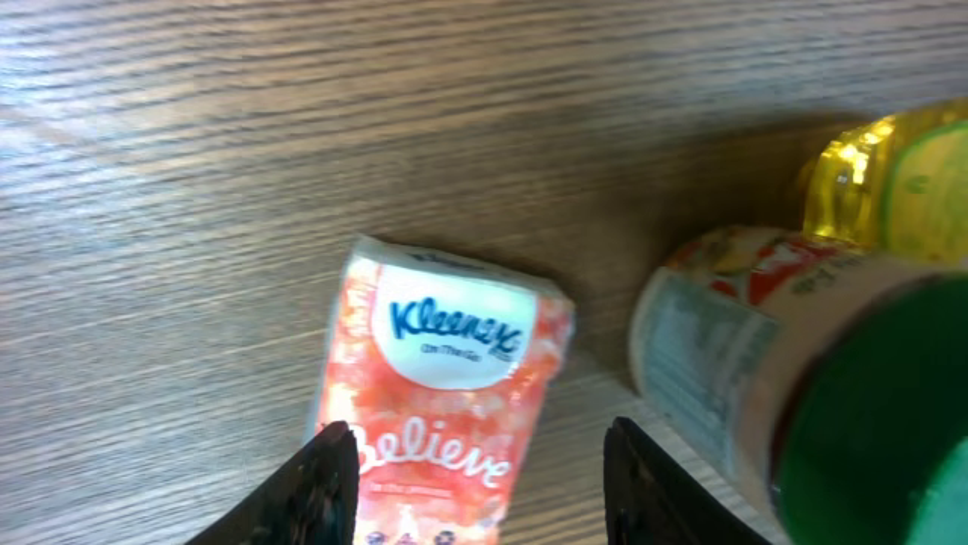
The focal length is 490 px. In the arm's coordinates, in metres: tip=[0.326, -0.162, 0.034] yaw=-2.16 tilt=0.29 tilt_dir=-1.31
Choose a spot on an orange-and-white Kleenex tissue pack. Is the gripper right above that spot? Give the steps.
Orange-and-white Kleenex tissue pack: at (451, 326)
Going straight down, the gripper lands at: (460, 382)
Offset right in the picture ~ -0.002 m
Offset up in the picture ~ 0.016 m
Picture right, in the arm's axes = (cos(yaw), sin(yaw)) = (cos(-2.16), sin(-2.16)) = (-0.556, -0.831)
Picture up, in the arm's axes = (-sin(yaw), cos(yaw)) = (0.831, -0.556)
Move = offset right * picture right + offset up * picture up = -0.002 * (-0.556, -0.831) + 0.016 * (0.831, -0.556) = (0.014, -0.007) m
Goal = tip + move = (0.326, -0.162) + (0.014, -0.007) = (0.340, -0.169) m
Distance to move = sqrt(0.014**2 + (-0.007)**2) = 0.016 m
Lined up (within 0.02 m)? 0.016 < 0.02, so yes
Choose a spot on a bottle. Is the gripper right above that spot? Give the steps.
Bottle: at (797, 347)
Going straight down, the gripper lands at: (460, 382)
Offset right in the picture ~ 0.058 m
Offset up in the picture ~ 0.021 m
Picture right, in the arm's axes = (cos(yaw), sin(yaw)) = (cos(-2.16), sin(-2.16)) = (-0.556, -0.831)
Picture up, in the arm's axes = (-sin(yaw), cos(yaw)) = (0.831, -0.556)
Move = offset right * picture right + offset up * picture up = 0.058 * (-0.556, -0.831) + 0.021 * (0.831, -0.556) = (-0.015, -0.060) m
Goal = tip + move = (0.326, -0.162) + (-0.015, -0.060) = (0.311, -0.222) m
Distance to move = sqrt((-0.015)**2 + (-0.060)**2) = 0.062 m
Lined up (within 0.02 m)? 0.062 >= 0.02, so no
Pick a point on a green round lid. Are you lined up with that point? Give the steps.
Green round lid: at (871, 462)
Going straight down, the gripper lands at: (460, 382)
Offset right in the picture ~ 0.055 m
Offset up in the picture ~ 0.011 m (measured parallel to the ground, though from here the point appears below the landing spot)
Picture right, in the arm's axes = (cos(yaw), sin(yaw)) = (cos(-2.16), sin(-2.16)) = (-0.556, -0.831)
Picture up, in the arm's axes = (-sin(yaw), cos(yaw)) = (0.831, -0.556)
Move = offset right * picture right + offset up * picture up = 0.055 * (-0.556, -0.831) + 0.011 * (0.831, -0.556) = (-0.021, -0.052) m
Goal = tip + move = (0.326, -0.162) + (-0.021, -0.052) = (0.305, -0.214) m
Distance to move = sqrt((-0.021)**2 + (-0.052)**2) = 0.056 m
Lined up (within 0.02 m)? 0.056 >= 0.02, so no
